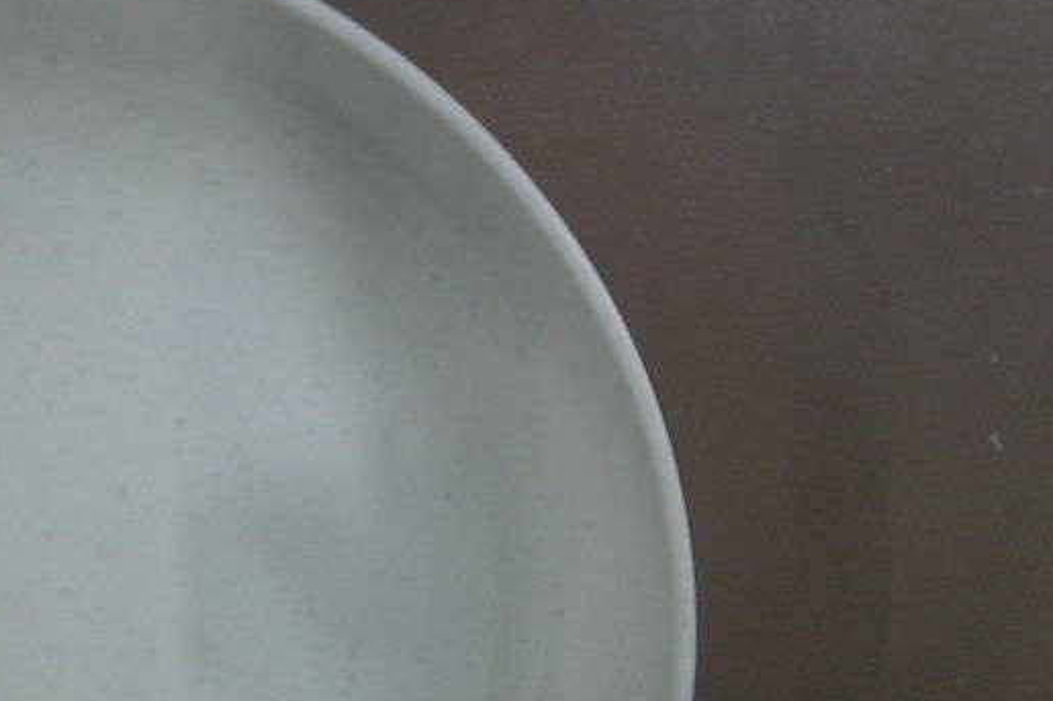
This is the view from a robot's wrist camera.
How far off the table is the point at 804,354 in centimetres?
0.0cm
